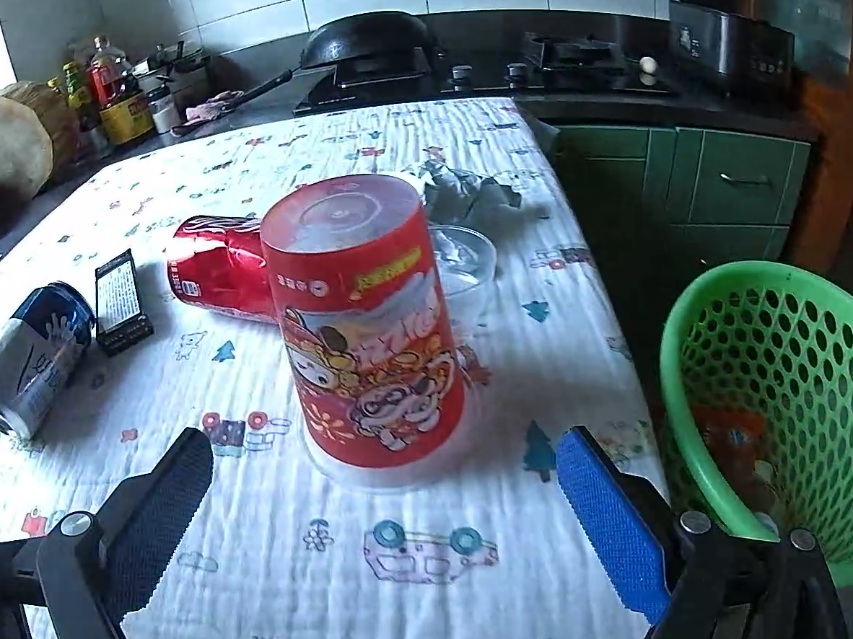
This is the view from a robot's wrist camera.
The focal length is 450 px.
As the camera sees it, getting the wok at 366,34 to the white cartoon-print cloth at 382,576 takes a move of 29 mm to the right, 680 mm down and 640 mm back.
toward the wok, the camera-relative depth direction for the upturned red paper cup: farther
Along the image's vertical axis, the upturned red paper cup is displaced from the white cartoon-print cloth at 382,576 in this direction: up.
